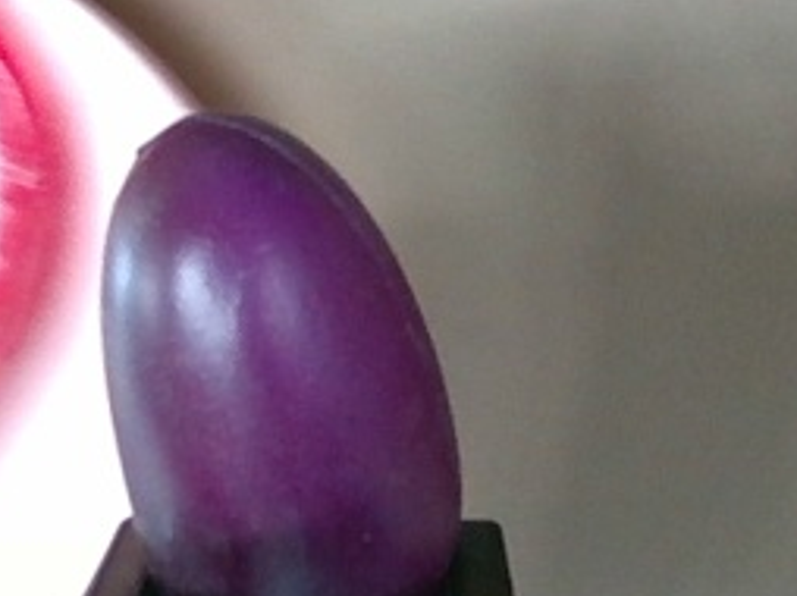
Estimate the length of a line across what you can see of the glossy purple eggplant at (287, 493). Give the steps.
Actual size ≈ 3.8 cm
Opposite edges: (132, 511), (456, 475)
Size in the image = √((456 - 132)² + (511 - 475)²) = 326 px
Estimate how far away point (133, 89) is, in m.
0.25
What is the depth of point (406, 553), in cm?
13.7
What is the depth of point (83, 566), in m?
0.30
